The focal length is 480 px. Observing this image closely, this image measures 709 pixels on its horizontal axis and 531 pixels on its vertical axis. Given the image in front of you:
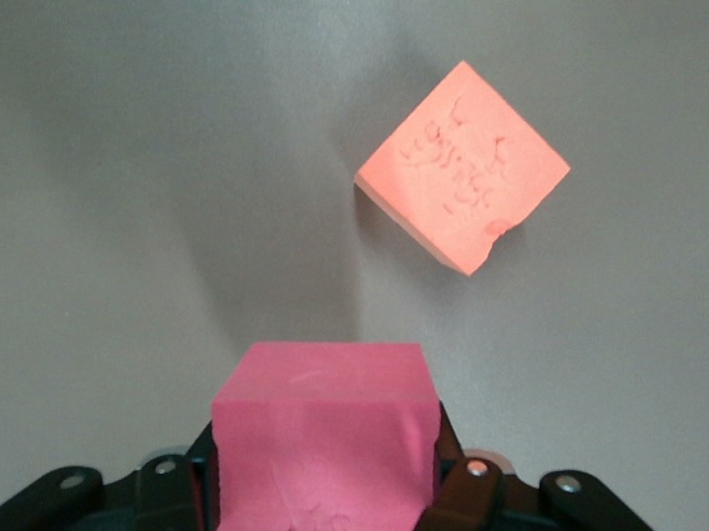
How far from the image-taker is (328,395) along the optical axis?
126 mm

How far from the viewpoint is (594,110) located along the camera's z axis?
245 millimetres

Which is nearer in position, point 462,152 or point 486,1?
point 462,152

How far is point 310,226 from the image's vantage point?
24.7 centimetres

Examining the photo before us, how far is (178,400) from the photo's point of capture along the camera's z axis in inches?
10.04

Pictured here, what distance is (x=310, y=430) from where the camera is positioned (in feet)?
0.405

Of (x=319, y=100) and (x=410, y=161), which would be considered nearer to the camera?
(x=410, y=161)

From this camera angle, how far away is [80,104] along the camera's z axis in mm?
236

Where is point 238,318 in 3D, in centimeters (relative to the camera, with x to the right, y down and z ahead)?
(-6.0, 2.7, 25.1)

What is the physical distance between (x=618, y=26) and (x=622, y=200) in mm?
88

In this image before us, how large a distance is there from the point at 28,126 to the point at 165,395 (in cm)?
15.0

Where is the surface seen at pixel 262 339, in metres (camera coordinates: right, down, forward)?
(-0.048, 0.039, 0.252)

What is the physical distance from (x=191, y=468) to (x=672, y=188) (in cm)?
26.3

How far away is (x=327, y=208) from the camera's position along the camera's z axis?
0.246m

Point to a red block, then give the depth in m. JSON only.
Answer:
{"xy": [325, 444], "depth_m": 0.124}

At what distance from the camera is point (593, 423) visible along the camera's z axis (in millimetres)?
264

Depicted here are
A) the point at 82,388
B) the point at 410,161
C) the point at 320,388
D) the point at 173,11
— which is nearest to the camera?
the point at 320,388

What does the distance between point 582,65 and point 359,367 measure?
19.8 cm
